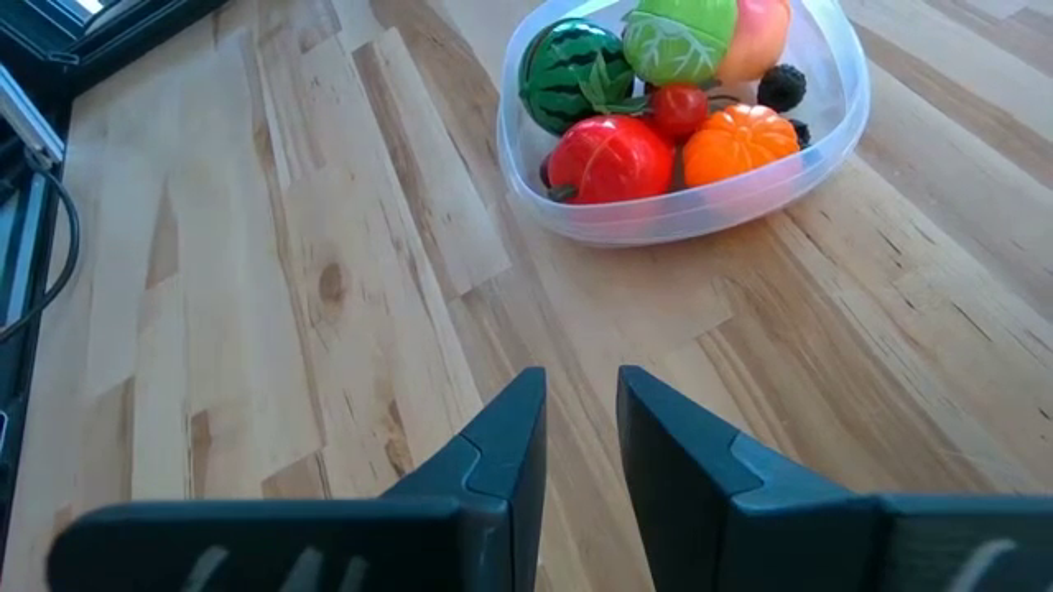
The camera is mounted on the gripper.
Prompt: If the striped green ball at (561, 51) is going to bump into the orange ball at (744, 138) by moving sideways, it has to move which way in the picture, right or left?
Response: right

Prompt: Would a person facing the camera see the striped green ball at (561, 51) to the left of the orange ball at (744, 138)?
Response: no

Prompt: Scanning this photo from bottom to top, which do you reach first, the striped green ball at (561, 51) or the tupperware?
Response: the tupperware

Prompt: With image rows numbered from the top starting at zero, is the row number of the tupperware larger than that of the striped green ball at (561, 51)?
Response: yes

